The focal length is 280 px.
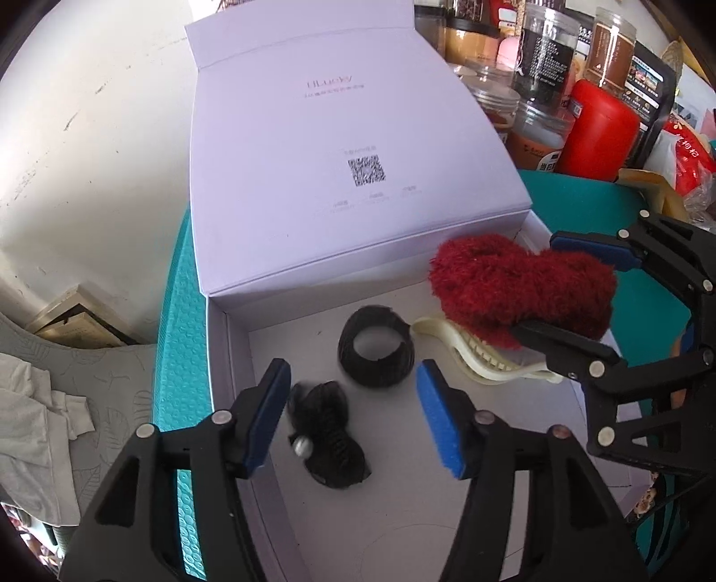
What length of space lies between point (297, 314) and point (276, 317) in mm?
15

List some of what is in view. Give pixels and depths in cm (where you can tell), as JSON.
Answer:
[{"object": "red container", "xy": [600, 130]}, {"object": "box lid", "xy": [339, 156], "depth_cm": 15.7}, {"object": "black hair clip", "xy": [329, 440], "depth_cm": 12.6}, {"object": "white box", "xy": [223, 358], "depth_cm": 13.9}, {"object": "black band ring", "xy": [376, 352]}, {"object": "scrunchie", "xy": [514, 286], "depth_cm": 11.5}]

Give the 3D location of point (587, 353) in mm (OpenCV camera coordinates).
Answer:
(97, 27, 82)

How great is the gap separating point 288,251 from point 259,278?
2.2 centimetres

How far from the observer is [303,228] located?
0.15 m

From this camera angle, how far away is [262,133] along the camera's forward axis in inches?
6.22

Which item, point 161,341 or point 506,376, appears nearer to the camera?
point 506,376

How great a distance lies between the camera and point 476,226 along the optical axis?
0.529 ft

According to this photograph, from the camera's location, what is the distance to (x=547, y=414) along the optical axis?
14.4 centimetres

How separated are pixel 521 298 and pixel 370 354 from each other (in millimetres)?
101

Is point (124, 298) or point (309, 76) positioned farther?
point (124, 298)

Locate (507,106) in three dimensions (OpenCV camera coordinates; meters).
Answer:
(0.137, -0.162, 0.178)

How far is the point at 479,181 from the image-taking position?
6.27 inches

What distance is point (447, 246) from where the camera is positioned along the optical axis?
0.489ft

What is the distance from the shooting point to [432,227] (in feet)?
0.51

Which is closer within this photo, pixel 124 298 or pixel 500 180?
pixel 500 180

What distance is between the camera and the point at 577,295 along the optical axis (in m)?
0.10
